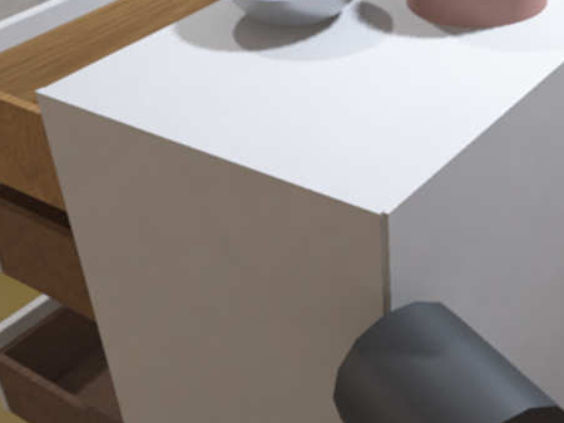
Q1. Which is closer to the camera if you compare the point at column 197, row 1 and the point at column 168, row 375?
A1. point at column 168, row 375

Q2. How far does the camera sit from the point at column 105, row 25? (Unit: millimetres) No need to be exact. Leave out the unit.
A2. 853

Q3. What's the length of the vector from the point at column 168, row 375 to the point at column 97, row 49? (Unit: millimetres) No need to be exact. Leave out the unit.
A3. 306

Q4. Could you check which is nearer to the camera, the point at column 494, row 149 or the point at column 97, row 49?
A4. point at column 494, row 149

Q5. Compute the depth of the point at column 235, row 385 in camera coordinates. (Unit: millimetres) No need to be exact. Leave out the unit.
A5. 680

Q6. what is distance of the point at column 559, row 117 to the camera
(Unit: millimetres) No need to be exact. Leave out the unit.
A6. 654

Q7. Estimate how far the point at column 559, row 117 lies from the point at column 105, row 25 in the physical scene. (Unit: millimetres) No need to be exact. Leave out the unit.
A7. 418

